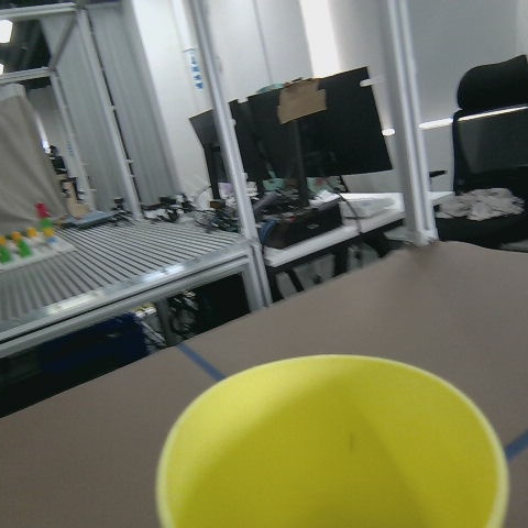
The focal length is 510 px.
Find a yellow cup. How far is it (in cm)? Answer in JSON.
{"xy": [316, 440], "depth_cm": 13.9}
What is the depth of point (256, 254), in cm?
108.0
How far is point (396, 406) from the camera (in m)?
0.131
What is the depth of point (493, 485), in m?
0.108
